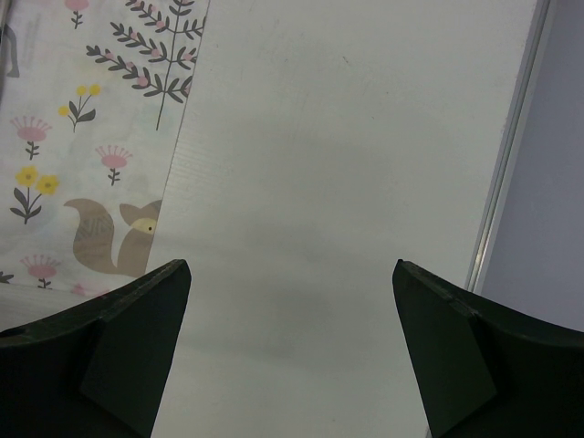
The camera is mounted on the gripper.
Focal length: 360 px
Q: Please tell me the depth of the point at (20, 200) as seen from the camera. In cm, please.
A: 25.1 cm
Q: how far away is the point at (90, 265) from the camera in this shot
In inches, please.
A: 10.4 in
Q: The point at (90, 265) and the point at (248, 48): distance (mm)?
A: 207 mm
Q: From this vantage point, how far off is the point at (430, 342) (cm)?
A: 10.8 cm
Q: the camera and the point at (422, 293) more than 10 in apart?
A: nope
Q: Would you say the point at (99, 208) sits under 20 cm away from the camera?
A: nope
